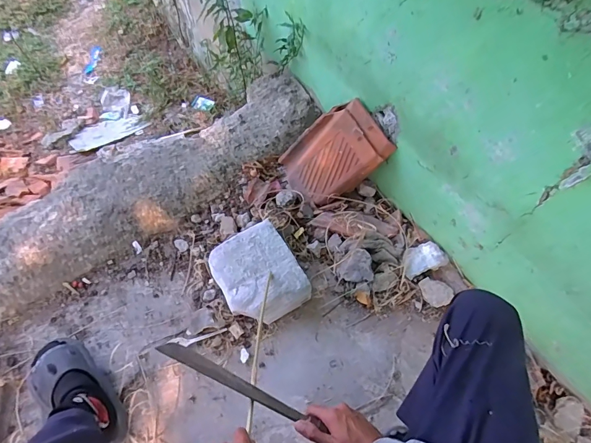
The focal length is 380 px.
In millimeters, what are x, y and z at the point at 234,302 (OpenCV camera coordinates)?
(-146, 197, 924)

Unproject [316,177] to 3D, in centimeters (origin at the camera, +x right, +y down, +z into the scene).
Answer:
(6.4, -13.0, 112.6)

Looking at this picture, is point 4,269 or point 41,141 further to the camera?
point 41,141

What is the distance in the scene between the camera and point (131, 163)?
1.17 metres

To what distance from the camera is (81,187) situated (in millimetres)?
1107

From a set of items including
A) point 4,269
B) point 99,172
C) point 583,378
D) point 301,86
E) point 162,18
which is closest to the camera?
point 583,378

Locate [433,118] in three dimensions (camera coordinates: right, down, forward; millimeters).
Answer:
(312, -232, 844)

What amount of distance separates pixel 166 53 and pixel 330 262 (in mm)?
2025

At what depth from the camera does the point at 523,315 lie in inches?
34.55

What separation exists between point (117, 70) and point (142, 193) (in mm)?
1602

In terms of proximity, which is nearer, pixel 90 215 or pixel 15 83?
pixel 90 215

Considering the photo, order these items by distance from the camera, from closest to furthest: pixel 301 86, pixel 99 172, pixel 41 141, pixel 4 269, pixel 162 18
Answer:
1. pixel 4 269
2. pixel 99 172
3. pixel 301 86
4. pixel 41 141
5. pixel 162 18

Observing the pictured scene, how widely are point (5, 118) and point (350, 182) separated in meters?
1.98

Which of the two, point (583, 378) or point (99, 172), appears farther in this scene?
point (99, 172)

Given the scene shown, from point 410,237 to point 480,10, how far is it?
22.80 inches

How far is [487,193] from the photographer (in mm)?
803

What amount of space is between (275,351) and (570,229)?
0.69m

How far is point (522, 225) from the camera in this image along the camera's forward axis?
0.76 meters

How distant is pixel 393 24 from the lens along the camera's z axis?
32.05 inches

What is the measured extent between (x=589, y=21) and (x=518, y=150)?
231mm

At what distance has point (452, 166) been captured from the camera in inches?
33.71

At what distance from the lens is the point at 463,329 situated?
59.6 cm

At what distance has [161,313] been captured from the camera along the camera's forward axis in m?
0.99
